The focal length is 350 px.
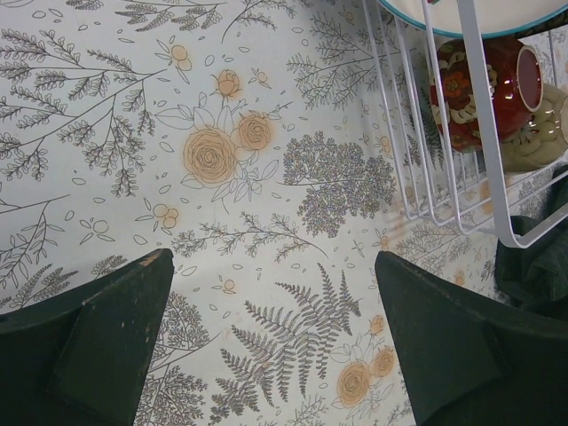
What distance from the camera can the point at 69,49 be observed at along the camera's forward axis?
0.659 ft

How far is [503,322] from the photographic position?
0.073 meters

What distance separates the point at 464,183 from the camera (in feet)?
1.269

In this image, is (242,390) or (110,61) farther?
(242,390)

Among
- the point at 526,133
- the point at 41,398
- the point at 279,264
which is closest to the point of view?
the point at 41,398

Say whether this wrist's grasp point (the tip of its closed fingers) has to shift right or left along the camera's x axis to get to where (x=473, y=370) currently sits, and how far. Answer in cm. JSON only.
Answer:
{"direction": "right", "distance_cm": 4.5}

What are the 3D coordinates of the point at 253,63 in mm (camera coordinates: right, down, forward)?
(-18, -116, 263)

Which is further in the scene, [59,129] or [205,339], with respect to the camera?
[205,339]

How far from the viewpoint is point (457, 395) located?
8.4cm

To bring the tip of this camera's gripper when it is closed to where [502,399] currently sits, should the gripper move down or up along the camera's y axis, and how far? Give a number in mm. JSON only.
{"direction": "down", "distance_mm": 18}

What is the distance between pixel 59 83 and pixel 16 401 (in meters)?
0.190

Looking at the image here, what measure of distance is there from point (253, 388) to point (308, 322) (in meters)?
0.066

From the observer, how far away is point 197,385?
24.0 cm

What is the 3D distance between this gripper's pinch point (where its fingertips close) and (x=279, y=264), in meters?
0.126

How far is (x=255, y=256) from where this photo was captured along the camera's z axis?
0.264 m

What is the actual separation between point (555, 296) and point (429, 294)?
42.6 cm

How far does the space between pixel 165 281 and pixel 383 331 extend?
0.259 metres

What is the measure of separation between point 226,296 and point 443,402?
0.591 ft

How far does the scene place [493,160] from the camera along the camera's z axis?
0.751ft

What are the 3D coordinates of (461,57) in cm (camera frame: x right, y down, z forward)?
(17.1, -14.8, 32.0)

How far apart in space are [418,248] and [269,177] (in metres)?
0.190

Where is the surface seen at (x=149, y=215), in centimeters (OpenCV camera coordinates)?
(-8.2, -0.1, 22.4)

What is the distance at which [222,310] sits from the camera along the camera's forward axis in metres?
0.250

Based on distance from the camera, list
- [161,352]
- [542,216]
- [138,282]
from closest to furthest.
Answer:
[138,282] < [161,352] < [542,216]

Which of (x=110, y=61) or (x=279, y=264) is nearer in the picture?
(x=110, y=61)

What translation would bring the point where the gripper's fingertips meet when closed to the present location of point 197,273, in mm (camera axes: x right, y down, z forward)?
(-54, 22, 91)

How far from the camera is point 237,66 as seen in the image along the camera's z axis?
0.841 feet
